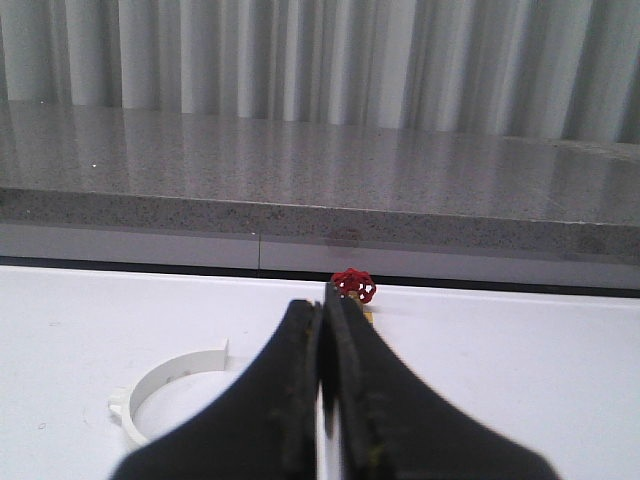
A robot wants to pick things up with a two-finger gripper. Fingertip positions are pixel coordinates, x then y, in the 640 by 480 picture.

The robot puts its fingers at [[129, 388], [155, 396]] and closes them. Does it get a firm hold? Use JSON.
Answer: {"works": true}

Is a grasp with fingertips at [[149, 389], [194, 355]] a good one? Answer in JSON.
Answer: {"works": false, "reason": "finger_hits_object"}

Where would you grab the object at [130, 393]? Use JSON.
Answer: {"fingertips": [[142, 369], [184, 383]]}

